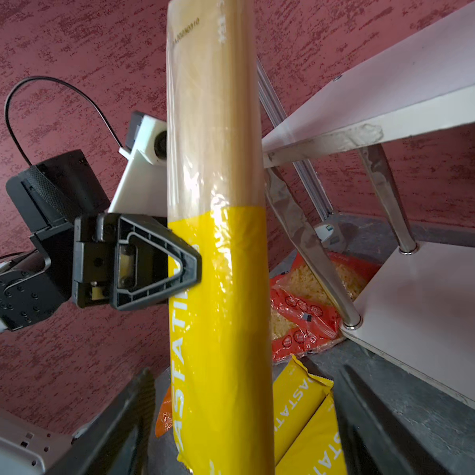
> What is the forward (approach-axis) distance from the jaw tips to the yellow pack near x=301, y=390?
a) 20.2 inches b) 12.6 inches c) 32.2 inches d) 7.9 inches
d
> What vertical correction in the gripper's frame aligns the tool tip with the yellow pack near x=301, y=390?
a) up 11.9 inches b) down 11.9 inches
b
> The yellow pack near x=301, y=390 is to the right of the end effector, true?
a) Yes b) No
a
